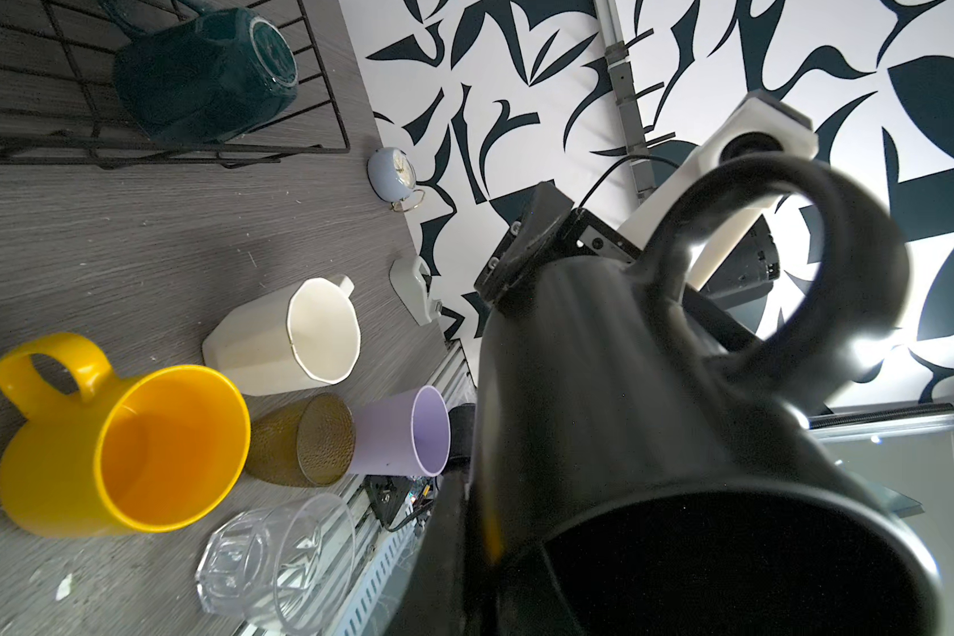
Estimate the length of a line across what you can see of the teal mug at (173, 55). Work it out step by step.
True size ≈ 12.4 cm
Endpoints: (113, 67), (280, 34)
Apparent size = √((280 - 113)² + (67 - 34)²) = 170 px
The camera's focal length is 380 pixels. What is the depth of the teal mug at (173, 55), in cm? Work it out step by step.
Distance = focal length × true size / apparent size = 380 × 12.4 / 170 = 27.7 cm
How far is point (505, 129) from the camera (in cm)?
73.3
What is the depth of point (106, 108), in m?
0.29
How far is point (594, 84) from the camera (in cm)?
67.9
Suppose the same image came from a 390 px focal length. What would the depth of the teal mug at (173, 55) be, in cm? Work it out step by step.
Distance = focal length × true size / apparent size = 390 × 12.4 / 170 = 28.4 cm
